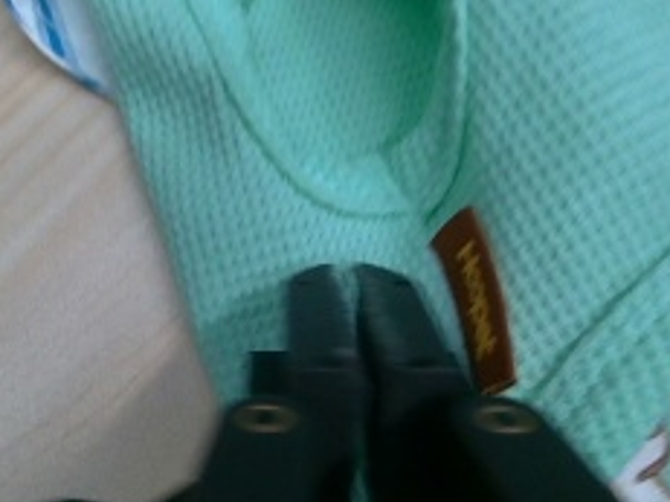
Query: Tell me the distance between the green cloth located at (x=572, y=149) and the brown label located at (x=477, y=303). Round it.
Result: 3cm
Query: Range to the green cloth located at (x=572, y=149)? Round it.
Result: 10cm
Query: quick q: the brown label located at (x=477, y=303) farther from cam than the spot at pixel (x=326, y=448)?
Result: Yes
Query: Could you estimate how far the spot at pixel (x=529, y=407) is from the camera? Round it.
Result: 7cm
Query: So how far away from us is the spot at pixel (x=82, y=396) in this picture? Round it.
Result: 11cm
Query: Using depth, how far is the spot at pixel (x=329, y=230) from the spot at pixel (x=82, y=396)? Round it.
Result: 5cm
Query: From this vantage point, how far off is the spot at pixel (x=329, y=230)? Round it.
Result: 10cm
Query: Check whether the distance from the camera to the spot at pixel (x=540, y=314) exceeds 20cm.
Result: No
